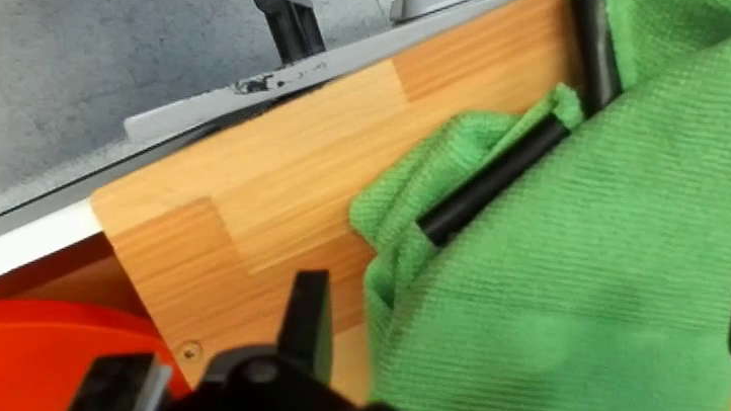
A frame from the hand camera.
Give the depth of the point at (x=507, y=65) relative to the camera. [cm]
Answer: 23.8 cm.
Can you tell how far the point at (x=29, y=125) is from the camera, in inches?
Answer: 33.1 in.
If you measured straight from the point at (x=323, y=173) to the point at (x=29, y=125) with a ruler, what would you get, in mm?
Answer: 695 mm.
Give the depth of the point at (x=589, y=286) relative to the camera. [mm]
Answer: 206 mm.
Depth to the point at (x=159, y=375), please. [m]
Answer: 0.113 m.
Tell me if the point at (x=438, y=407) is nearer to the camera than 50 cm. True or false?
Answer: True.
